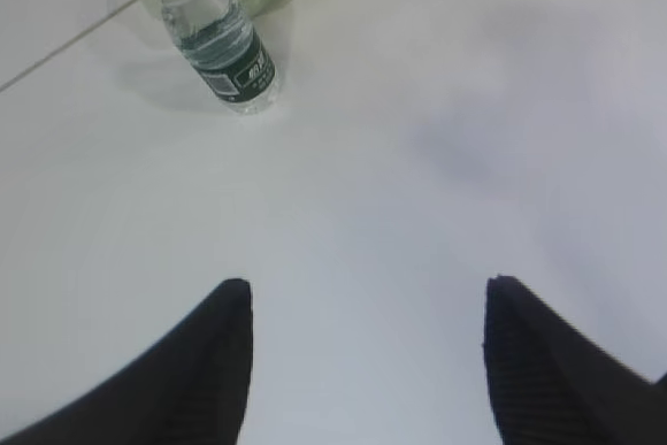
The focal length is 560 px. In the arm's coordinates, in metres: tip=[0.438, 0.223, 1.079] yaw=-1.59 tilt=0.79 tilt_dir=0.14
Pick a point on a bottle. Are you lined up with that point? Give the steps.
Bottle: pixel (212, 31)
Where the gripper would land if it went straight down: (430, 384)
Error right in the picture: about -0.144 m
Error up in the picture: about 0.238 m
Picture right, in the arm's axes = (cos(yaw), sin(yaw)) = (cos(-1.59), sin(-1.59)) = (-0.019, -1.000)
Picture up, in the arm's axes = (-sin(yaw), cos(yaw)) = (1.000, -0.019)
Move = error right * picture right + error up * picture up = -0.144 * (-0.019, -1.000) + 0.238 * (1.000, -0.019) = (0.241, 0.139) m
Goal = tip + move = (0.438, 0.223) + (0.241, 0.139) = (0.679, 0.362) m
Distance to move = sqrt(0.241^2 + 0.139^2) = 0.278 m
Lined up (within 0.02 m)? 0.278 >= 0.02, so no
